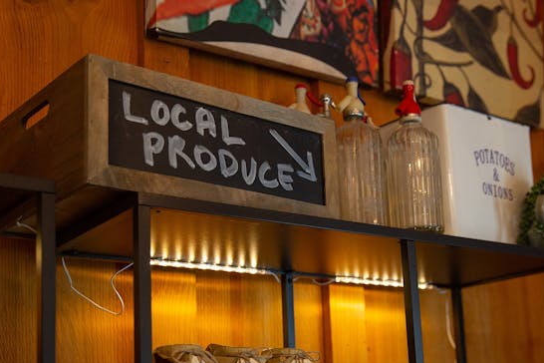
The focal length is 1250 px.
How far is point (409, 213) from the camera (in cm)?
218.0
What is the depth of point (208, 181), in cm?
185.3
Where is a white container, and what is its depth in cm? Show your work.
Pixel: (478, 172)
Opposite edges: (452, 106), (508, 241)
Span in the image = sqrt((508 - 452)**2 + (241 - 106)**2) = 146 px
Real span ~ 27.5 cm
Distance from the camera = focal length * real span / span in the image = 1250 * 27.5 / 146 = 235.4 cm
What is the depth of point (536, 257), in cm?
231.3
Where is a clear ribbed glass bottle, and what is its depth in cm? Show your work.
Pixel: (414, 171)
Opposite edges: (407, 83), (418, 228)
Span in the image = sqrt((418 - 407)**2 + (228 - 83)**2) = 145 px
Real span ~ 25.7 cm
Distance from the camera = focal length * real span / span in the image = 1250 * 25.7 / 145 = 221.6 cm
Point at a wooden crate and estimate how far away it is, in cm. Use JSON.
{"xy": [168, 142], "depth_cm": 181.7}
